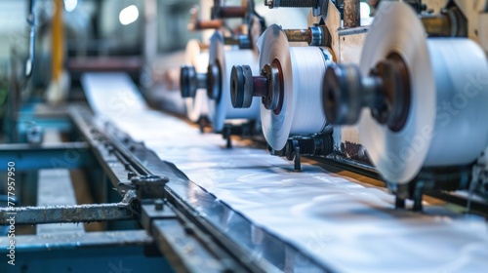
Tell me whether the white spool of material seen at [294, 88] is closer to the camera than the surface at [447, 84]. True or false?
false
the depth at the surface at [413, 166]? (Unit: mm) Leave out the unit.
2791
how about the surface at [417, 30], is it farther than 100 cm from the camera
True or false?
true
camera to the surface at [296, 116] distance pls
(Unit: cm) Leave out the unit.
344.8
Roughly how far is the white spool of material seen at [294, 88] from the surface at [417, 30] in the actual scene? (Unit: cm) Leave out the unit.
72.5
